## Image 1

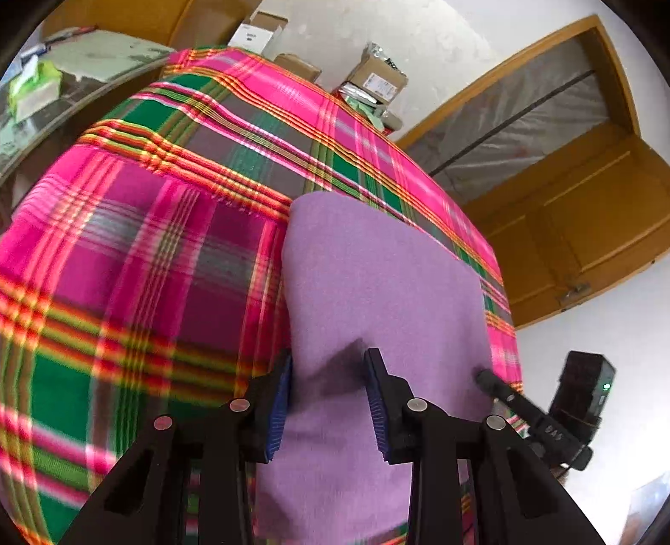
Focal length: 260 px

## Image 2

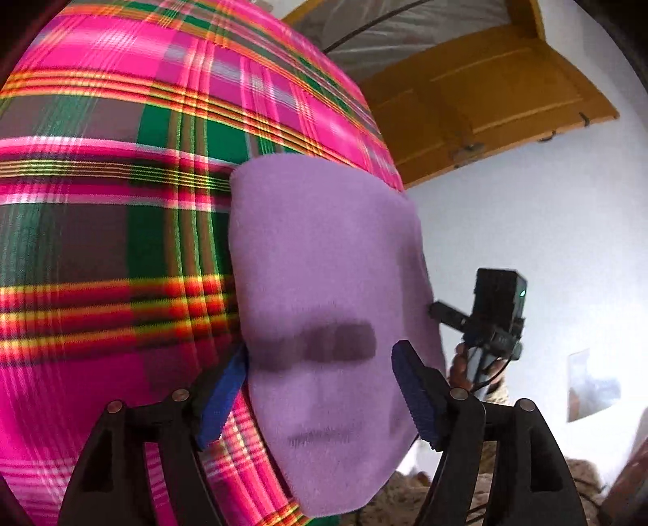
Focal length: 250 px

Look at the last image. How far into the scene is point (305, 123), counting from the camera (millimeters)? approx. 239 mm
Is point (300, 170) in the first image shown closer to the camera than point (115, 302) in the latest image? no
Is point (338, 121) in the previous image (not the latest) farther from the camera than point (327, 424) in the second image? yes
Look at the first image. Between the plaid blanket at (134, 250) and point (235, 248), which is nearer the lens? the plaid blanket at (134, 250)
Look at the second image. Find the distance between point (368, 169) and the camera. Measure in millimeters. approx. 342 mm
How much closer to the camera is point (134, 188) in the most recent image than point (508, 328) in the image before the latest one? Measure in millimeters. 380 mm
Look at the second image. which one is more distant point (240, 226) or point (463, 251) point (463, 251)
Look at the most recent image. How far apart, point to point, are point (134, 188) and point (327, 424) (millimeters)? approx. 160 mm
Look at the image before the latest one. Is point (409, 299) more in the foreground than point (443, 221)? yes
